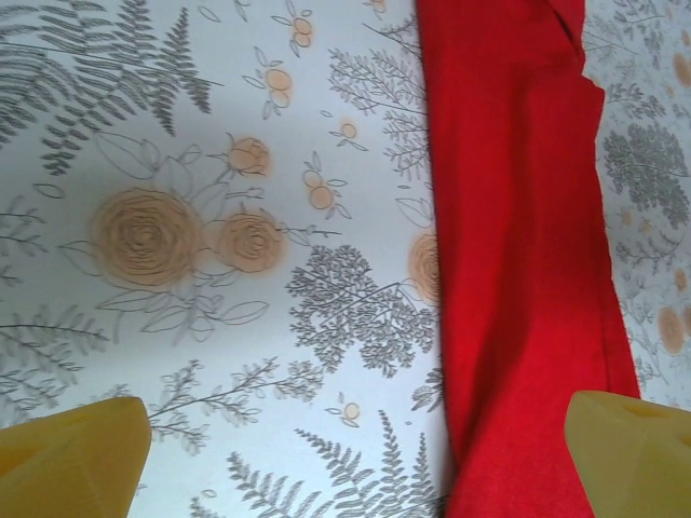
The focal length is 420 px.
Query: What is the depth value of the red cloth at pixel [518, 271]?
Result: Approximately 24.9 centimeters.
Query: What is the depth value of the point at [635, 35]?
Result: Approximately 41.6 centimeters.
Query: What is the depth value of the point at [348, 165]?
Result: Approximately 21.6 centimeters.
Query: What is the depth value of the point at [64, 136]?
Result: Approximately 15.5 centimeters.
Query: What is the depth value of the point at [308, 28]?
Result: Approximately 21.8 centimeters.
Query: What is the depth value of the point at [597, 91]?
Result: Approximately 32.6 centimeters.
